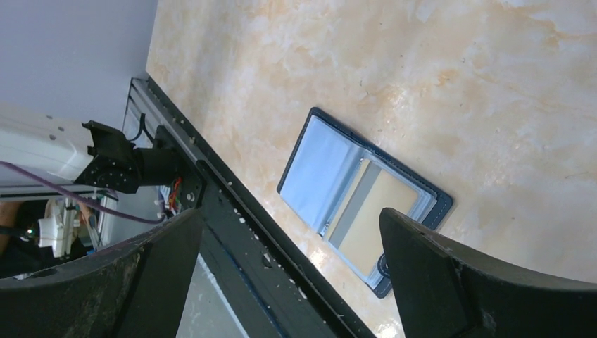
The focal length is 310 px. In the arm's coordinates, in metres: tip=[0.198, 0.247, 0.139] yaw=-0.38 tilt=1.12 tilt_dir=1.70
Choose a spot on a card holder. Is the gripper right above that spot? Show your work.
Card holder: at (331, 169)
Where the gripper would land: (406, 201)
Error right in the picture ~ -0.067 m
Error up in the picture ~ 0.027 m
Picture right, in the arm's axes = (cos(yaw), sin(yaw)) = (cos(-0.38), sin(-0.38)) = (0.929, -0.371)
Picture up, in the arm's axes = (-sin(yaw), cos(yaw)) = (0.371, 0.929)
Move = error right * picture right + error up * picture up = -0.067 * (0.929, -0.371) + 0.027 * (0.371, 0.929) = (-0.052, 0.050) m
Goal = tip + move = (0.198, 0.247) + (-0.052, 0.050) = (0.146, 0.297) m
Length of the move = sqrt((-0.052)**2 + 0.050**2) = 0.072 m
Lined up (within 0.02 m)? 0.072 >= 0.02, so no
